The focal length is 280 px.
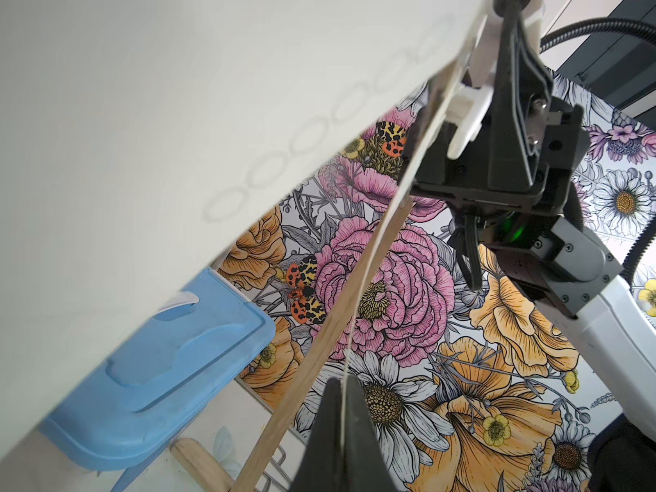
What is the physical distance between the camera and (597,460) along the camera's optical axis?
0.288m

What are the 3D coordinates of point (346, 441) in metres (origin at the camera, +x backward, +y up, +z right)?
(-0.070, -0.045, 0.005)

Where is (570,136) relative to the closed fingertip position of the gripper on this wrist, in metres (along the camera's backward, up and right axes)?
(-0.056, 0.108, 0.137)

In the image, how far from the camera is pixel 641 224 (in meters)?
0.546

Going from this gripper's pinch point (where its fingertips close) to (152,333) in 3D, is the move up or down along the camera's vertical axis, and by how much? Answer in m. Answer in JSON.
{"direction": "down", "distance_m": 0.041}

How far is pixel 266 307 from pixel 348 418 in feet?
2.164

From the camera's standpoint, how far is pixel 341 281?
2.206ft

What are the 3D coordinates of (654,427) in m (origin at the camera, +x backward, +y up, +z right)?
(-0.237, -0.155, 0.297)

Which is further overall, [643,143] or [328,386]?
[643,143]

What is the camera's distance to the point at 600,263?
213 millimetres

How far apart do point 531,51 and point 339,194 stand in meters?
0.562

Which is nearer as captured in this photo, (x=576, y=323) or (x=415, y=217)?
(x=576, y=323)

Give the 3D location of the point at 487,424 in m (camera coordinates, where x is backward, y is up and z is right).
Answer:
(-0.596, -0.368, 0.353)

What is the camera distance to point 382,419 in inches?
25.27

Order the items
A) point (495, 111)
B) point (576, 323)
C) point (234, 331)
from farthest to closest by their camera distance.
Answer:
1. point (234, 331)
2. point (576, 323)
3. point (495, 111)

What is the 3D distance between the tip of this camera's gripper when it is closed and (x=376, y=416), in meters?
0.645

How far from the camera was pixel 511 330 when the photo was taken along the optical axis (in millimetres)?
592

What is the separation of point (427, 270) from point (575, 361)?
14.01 inches

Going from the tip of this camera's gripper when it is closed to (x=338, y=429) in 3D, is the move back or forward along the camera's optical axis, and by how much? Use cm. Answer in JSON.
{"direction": "back", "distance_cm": 2.4}

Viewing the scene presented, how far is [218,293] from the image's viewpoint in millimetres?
475

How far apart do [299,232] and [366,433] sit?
2.090 feet

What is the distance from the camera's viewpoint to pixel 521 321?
1.931 ft

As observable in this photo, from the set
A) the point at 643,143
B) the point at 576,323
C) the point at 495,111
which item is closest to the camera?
the point at 495,111

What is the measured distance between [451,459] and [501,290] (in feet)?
1.210

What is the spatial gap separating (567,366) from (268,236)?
2.396ft

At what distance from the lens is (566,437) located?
0.564 m
